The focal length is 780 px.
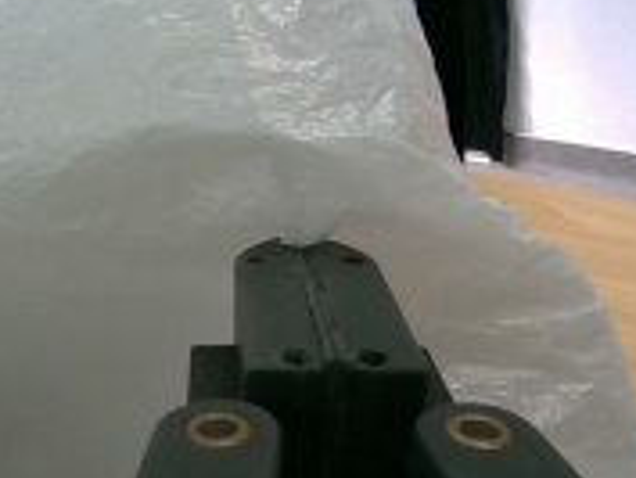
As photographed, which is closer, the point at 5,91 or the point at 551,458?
the point at 551,458

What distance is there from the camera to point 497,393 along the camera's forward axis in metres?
0.14

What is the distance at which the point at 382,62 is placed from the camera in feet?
0.43

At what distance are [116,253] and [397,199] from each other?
4.5 centimetres

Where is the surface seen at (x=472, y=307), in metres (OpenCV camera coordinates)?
(0.027, 0.012, 0.140)

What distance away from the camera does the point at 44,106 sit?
12.4cm

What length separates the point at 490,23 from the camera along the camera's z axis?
1773mm

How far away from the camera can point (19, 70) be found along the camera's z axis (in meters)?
0.13

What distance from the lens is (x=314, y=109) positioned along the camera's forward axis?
0.12 m

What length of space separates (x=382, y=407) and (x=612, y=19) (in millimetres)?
1874

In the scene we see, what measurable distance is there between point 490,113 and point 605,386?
5.989ft

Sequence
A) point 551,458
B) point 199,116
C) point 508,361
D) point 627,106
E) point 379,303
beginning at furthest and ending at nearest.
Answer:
point 627,106 > point 508,361 > point 199,116 > point 379,303 > point 551,458

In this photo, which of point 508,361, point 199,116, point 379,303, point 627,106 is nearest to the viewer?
point 379,303

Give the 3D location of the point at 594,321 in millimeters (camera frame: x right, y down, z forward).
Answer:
(49, 15, 146)

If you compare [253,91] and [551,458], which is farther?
[253,91]

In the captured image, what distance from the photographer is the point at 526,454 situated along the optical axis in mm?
69

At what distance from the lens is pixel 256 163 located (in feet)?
0.39

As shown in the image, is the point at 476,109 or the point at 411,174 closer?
the point at 411,174

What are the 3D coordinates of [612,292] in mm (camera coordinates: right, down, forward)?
(164, 31, 459)

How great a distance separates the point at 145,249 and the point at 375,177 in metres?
0.04

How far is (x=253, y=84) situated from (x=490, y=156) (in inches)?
76.34

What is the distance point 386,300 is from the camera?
9.5 cm

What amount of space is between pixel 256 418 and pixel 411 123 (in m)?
0.07
